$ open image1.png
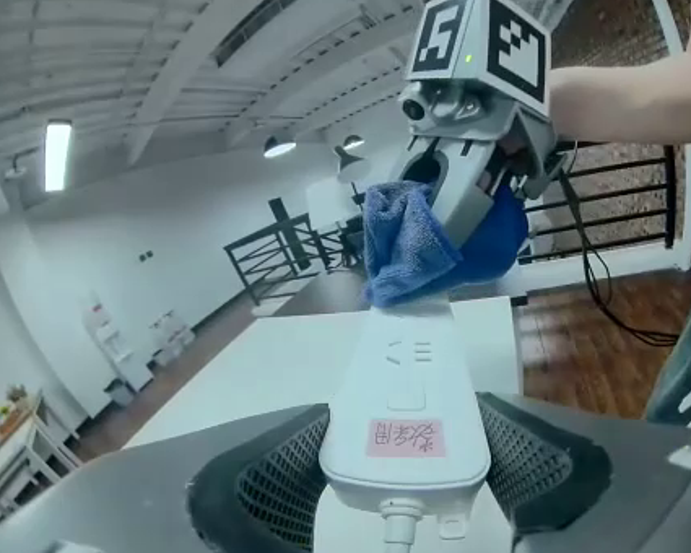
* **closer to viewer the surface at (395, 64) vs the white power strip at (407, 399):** the white power strip at (407, 399)
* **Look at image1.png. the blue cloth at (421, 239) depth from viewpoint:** 135 millimetres
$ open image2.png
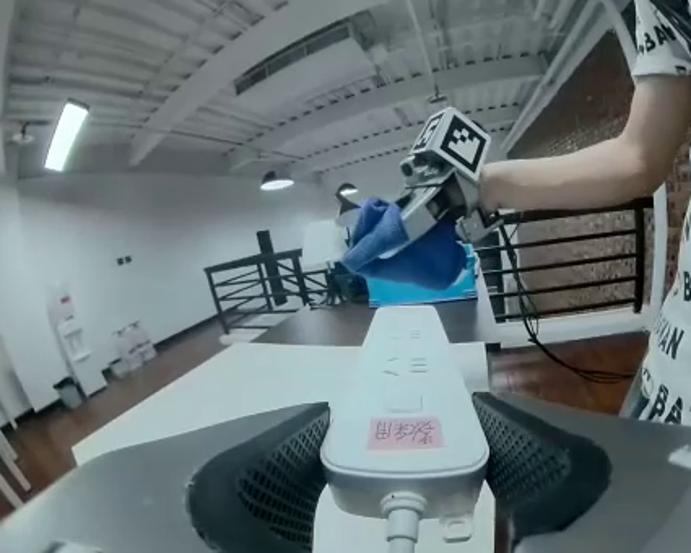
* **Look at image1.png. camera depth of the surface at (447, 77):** 106 millimetres
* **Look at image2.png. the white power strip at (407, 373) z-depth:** 114 millimetres
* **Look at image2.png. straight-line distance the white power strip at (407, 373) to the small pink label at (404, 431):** 32 millimetres
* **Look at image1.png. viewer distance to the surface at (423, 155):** 168 millimetres
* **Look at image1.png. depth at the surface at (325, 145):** 5272 millimetres
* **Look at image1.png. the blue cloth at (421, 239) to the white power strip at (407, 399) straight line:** 86 millimetres
